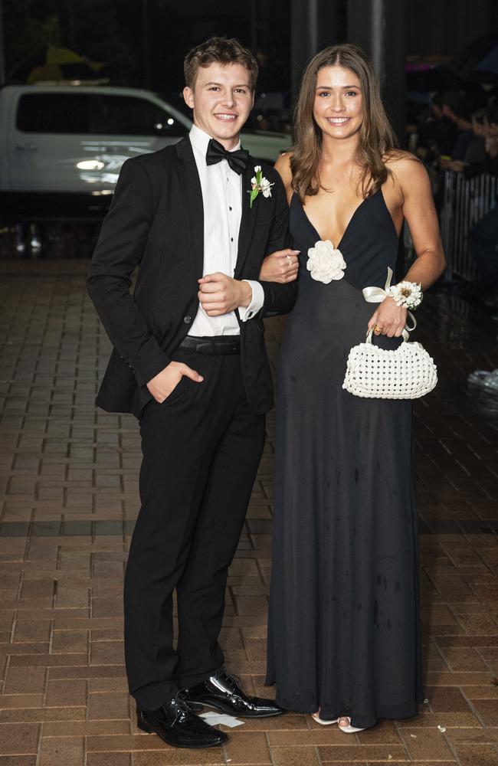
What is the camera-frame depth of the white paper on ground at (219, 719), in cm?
403.1
